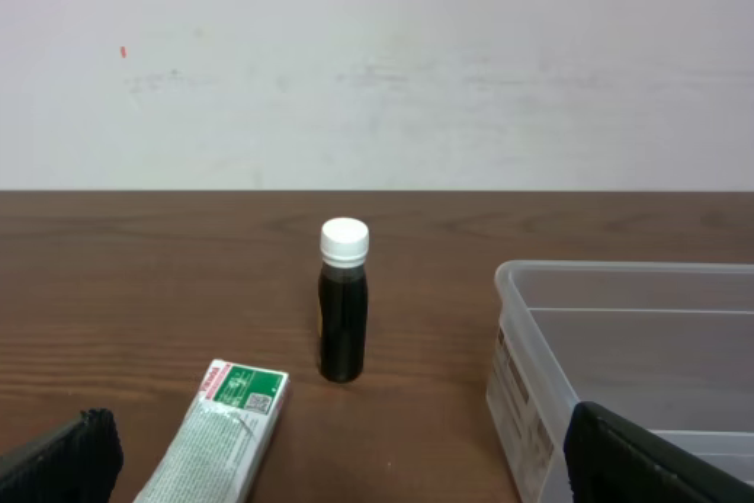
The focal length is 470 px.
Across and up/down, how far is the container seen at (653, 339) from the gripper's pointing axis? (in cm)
20.8 centimetres right and 10.5 centimetres down

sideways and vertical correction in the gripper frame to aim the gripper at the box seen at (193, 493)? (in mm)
67 millimetres left and 131 millimetres down

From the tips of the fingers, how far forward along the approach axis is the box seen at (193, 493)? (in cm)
~8.6 centimetres

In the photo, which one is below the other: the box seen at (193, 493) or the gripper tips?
the box seen at (193, 493)

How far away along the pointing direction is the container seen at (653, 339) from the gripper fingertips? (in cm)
~18.0 centimetres

